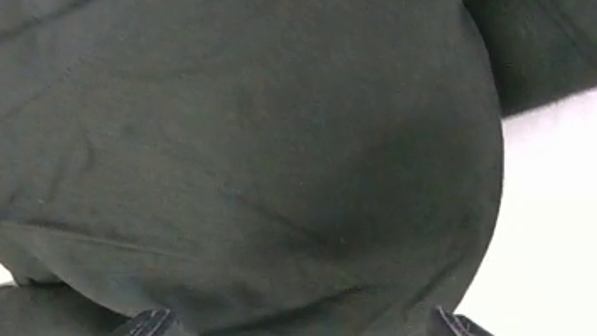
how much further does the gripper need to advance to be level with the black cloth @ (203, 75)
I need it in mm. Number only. 44
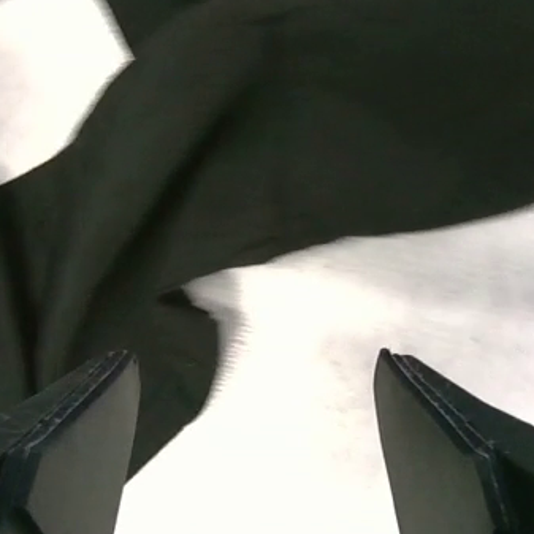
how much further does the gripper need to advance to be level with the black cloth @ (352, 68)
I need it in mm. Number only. 130
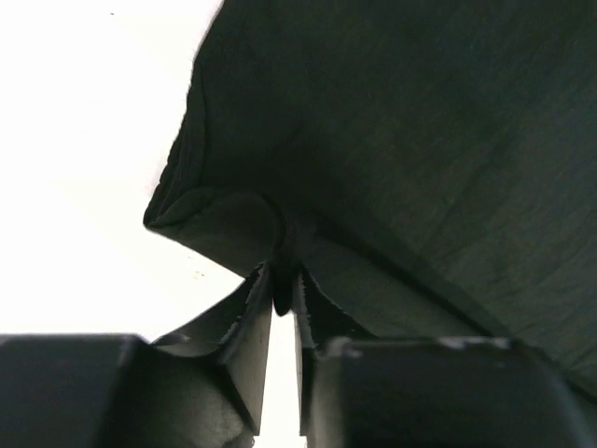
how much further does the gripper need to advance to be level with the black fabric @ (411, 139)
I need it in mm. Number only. 64
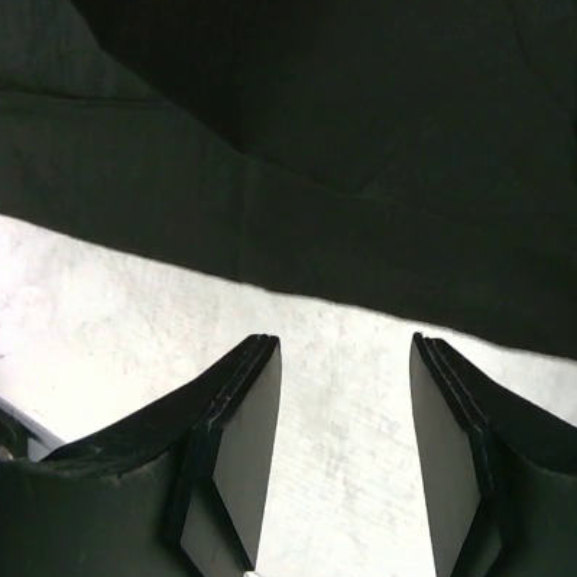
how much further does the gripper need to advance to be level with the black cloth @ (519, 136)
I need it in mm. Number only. 95
